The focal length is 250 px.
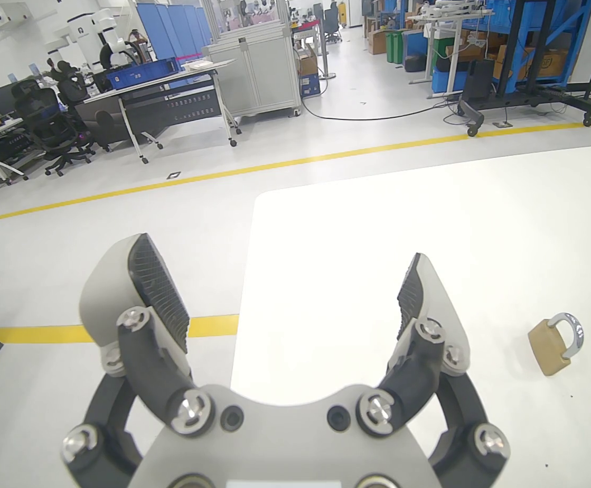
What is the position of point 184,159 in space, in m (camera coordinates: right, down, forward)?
(-1.170, -0.889, 2.615)

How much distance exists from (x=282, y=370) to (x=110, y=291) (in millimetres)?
237

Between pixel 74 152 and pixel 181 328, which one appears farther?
pixel 74 152

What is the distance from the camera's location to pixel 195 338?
3.529 feet

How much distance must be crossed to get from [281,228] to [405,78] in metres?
4.081

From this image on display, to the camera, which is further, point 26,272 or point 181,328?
point 26,272

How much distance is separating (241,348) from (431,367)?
0.891ft

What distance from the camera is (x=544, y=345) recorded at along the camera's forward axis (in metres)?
0.232

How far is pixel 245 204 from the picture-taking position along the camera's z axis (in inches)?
70.63

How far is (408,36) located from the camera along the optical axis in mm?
3670

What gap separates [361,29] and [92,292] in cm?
814.9

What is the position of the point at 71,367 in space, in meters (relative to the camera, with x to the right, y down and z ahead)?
(-1.015, 0.559, 1.061)

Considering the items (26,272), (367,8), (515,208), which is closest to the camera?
(515,208)

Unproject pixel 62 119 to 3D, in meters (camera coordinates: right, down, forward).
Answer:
(-3.025, -1.612, 3.020)

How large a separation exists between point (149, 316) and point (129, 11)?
20.148 feet

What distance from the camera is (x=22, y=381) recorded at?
1.041 meters

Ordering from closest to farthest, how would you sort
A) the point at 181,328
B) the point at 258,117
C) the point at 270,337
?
the point at 181,328 < the point at 270,337 < the point at 258,117

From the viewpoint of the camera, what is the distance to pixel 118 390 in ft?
0.229

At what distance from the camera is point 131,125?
109.69 inches

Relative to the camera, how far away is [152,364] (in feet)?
0.224

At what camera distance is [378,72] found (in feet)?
12.717

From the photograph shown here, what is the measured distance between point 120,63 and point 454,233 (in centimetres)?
397.9

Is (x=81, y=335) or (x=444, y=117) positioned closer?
(x=81, y=335)
